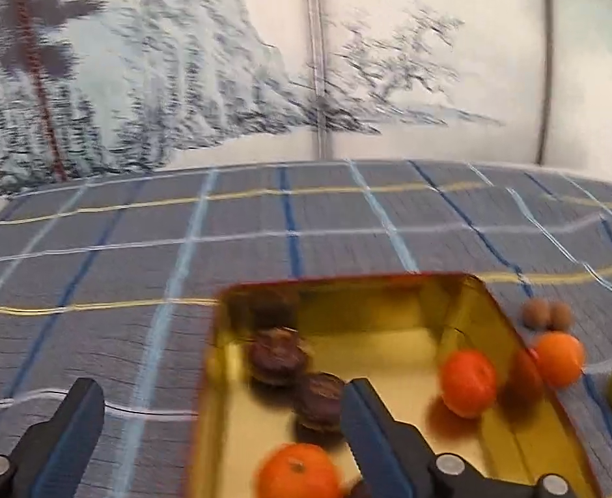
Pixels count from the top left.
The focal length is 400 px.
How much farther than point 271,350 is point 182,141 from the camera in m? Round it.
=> 0.45
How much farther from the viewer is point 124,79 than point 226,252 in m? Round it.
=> 0.22
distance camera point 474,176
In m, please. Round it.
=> 0.58
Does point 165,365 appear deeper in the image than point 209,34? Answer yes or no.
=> No.
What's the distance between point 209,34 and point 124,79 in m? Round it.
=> 0.17
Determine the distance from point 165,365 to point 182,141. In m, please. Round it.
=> 0.53
